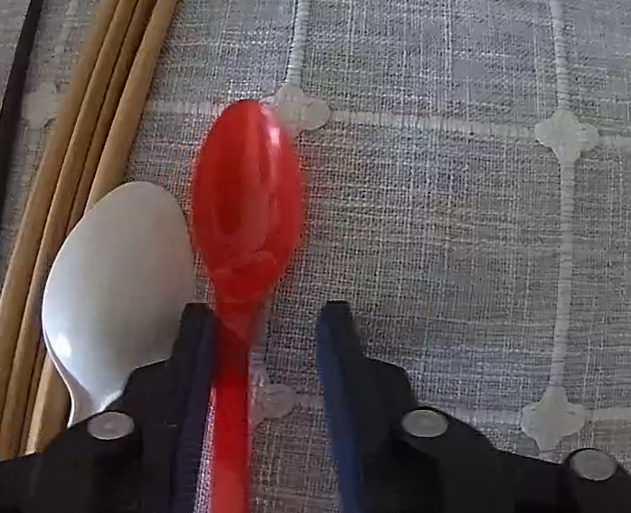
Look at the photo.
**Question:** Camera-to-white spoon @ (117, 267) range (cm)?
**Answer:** 12.3 centimetres

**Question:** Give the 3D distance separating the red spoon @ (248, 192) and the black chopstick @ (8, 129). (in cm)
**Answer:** 7.9 centimetres

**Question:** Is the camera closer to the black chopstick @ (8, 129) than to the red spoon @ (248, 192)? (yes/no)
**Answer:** no

